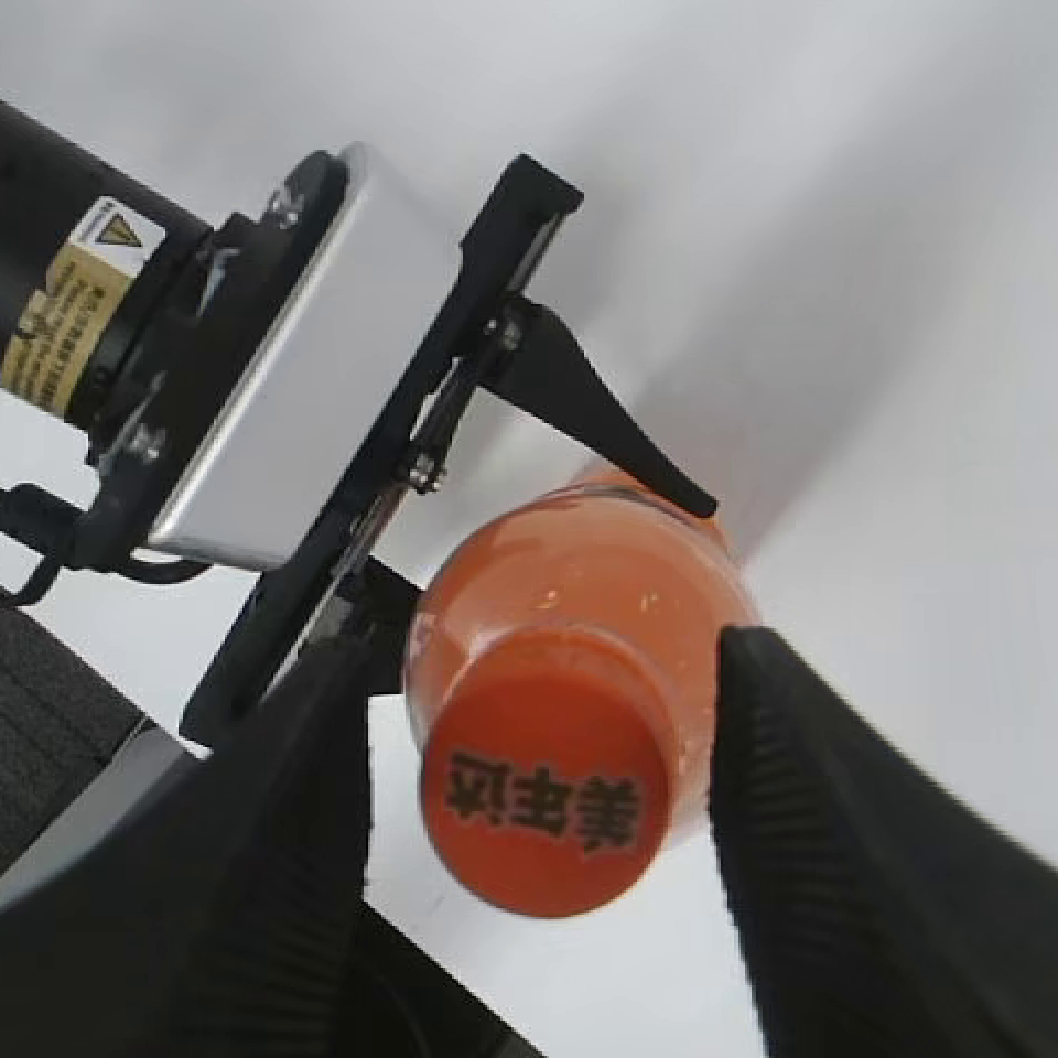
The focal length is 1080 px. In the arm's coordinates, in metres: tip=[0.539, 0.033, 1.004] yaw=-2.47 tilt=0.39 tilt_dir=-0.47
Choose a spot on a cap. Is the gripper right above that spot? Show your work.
Cap: pixel (547, 807)
Where the gripper would land: (543, 715)
Offset right in the picture ≈ 0.002 m
Offset up in the picture ≈ -0.009 m
Picture right, in the arm's axes = (cos(yaw), sin(yaw)) = (cos(-2.47), sin(-2.47)) = (-0.783, -0.622)
Picture up, in the arm's axes = (-sin(yaw), cos(yaw)) = (0.622, -0.783)
Move = offset right * picture right + offset up * picture up = 0.002 * (-0.783, -0.622) + (-0.009) * (0.622, -0.783) = (-0.007, 0.006) m
Target = tip + move = (0.539, 0.033) + (-0.007, 0.006) = (0.532, 0.039) m
Distance to move = sqrt((-0.007)^2 + 0.006^2) = 0.009 m
Lined up (within 0.02 m)? 0.009 < 0.02, so yes
